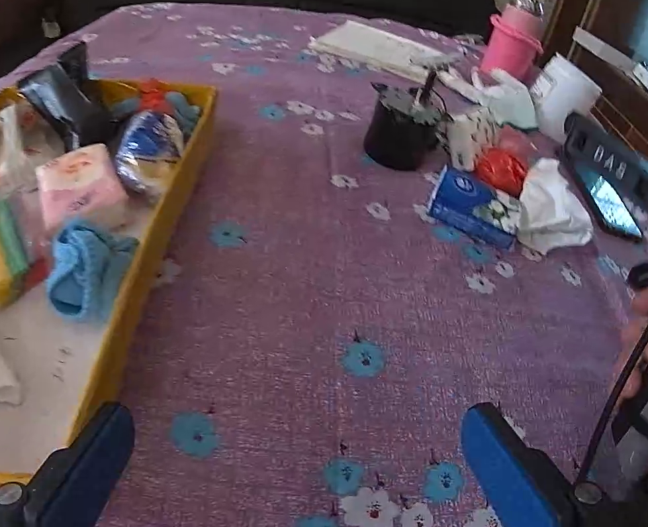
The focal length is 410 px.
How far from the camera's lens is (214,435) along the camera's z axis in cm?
16.7

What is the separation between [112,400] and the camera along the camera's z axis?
0.153 m

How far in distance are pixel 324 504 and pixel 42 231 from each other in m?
0.217

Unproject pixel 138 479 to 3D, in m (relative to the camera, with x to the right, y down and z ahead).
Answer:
(-0.080, 0.093, 0.145)

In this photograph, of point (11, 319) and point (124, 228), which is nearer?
point (11, 319)

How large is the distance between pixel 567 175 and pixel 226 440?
1.540 ft

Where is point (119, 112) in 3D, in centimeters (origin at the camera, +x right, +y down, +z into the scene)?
(-16.4, -12.6, 28.6)

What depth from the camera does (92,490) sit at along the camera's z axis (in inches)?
2.76

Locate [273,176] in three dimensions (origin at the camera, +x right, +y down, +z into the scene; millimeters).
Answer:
(-38, -66, 304)

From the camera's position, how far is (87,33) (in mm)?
498

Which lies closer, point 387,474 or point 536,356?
point 387,474

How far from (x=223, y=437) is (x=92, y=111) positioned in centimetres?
25.3

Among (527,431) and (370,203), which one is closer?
(527,431)

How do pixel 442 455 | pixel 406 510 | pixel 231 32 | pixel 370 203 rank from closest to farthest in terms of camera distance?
pixel 406 510
pixel 442 455
pixel 370 203
pixel 231 32

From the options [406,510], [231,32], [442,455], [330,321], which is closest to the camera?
[406,510]

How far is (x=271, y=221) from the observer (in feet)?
0.882

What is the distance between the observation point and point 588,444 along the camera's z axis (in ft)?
0.639

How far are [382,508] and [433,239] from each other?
0.620 feet

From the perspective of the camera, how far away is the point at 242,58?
47.1cm

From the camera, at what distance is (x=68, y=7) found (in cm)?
117.4

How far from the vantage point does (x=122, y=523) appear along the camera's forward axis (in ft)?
0.415

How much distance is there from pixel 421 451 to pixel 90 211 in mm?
227

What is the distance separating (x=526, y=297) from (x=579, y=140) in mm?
129
